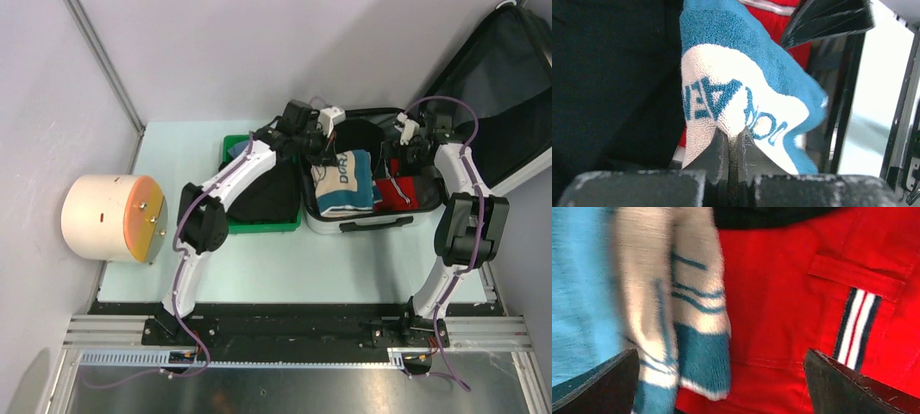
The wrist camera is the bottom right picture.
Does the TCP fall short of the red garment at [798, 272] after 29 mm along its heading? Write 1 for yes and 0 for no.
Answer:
1
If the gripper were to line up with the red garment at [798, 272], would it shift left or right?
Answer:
right
